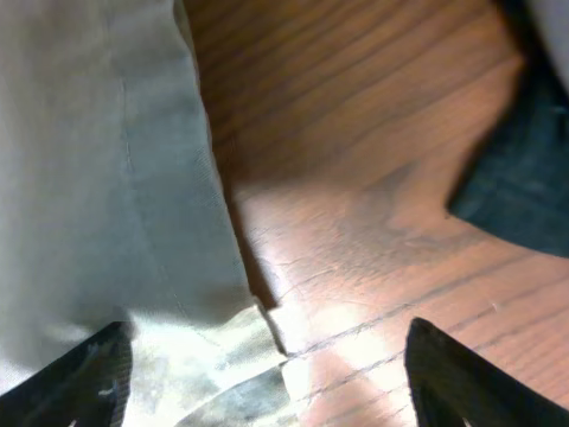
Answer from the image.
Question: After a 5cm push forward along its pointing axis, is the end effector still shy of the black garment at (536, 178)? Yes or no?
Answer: Yes.

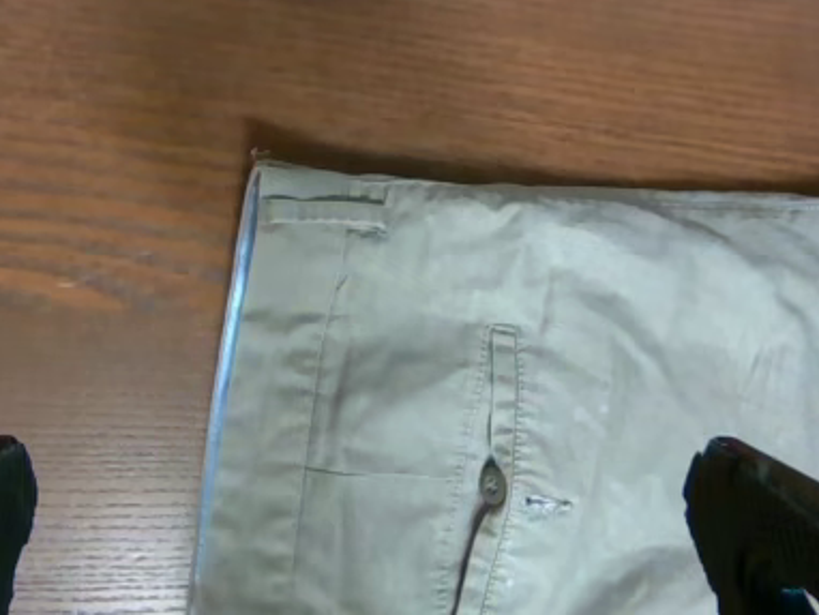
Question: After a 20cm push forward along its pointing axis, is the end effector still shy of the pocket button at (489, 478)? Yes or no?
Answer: No.

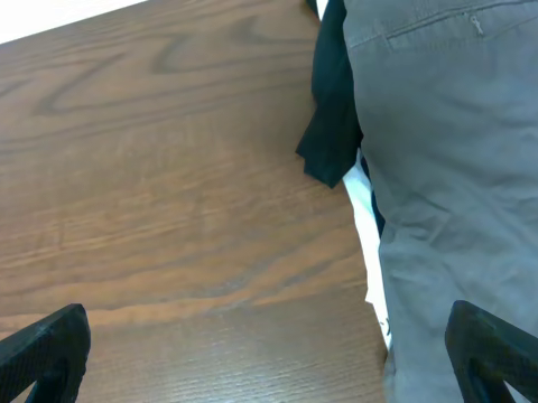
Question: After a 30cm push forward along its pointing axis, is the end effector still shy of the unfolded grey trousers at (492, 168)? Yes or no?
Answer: No.

